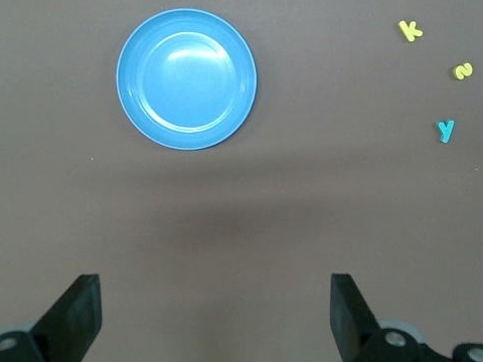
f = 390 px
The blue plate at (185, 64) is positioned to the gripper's left.
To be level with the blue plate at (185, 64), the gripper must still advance 414 millimeters.
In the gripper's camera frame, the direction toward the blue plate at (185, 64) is up.
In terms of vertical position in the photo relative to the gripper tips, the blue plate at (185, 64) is further up.
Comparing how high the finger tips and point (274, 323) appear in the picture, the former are higher.
